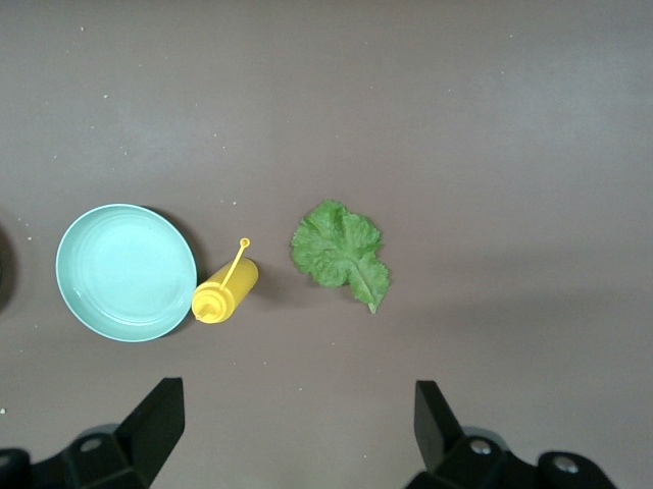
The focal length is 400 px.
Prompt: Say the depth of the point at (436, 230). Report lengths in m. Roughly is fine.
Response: The point at (436, 230) sits about 0.55 m away.

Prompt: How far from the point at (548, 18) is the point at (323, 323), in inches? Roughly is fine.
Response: Close to 20 in.

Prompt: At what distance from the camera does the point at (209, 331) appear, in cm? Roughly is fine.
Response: It's roughly 59 cm from the lens.

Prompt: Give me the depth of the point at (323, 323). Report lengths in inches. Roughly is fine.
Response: It's roughly 23 in from the lens.

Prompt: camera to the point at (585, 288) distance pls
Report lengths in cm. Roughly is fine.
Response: About 56 cm.

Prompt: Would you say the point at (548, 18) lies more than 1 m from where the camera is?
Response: No

